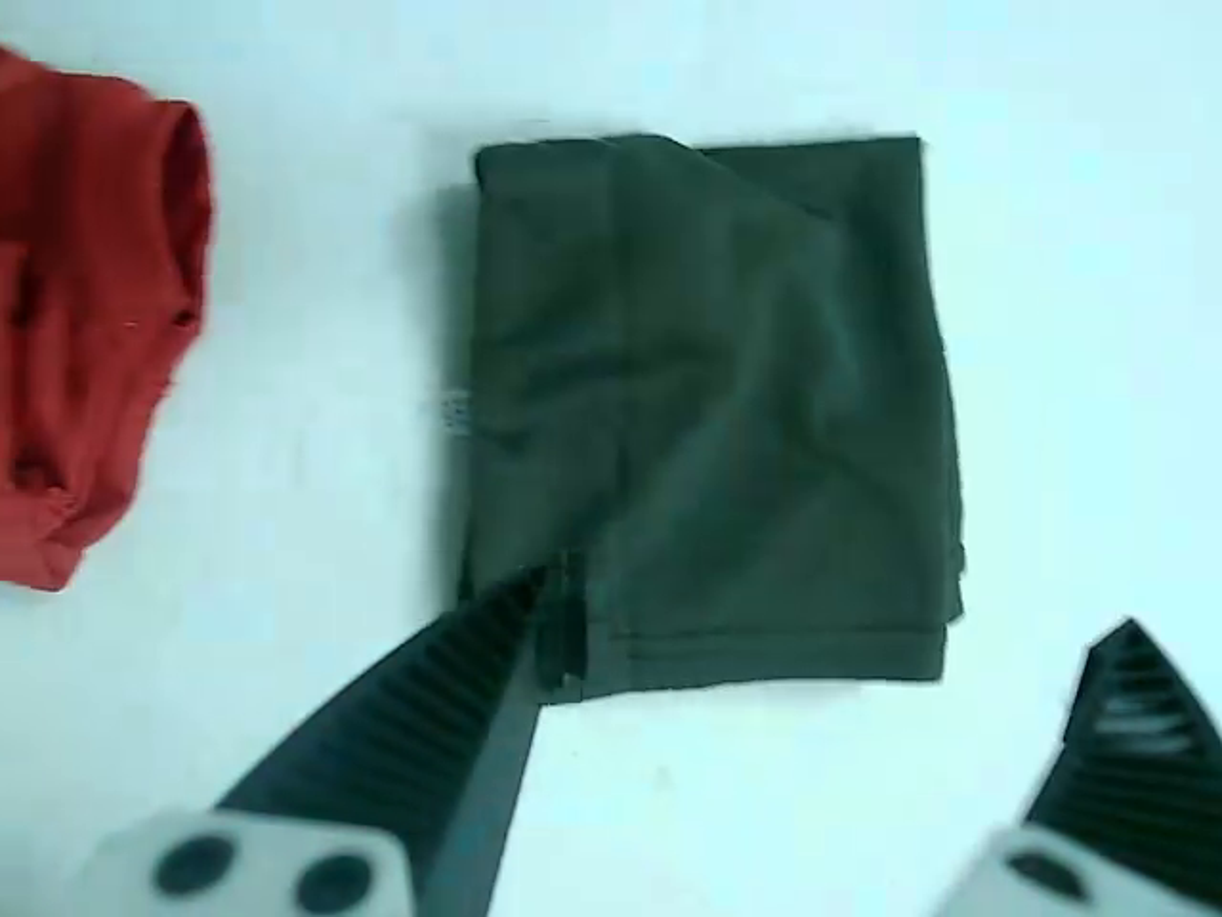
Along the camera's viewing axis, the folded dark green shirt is 258 mm out.
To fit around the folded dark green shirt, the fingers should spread 152 mm.
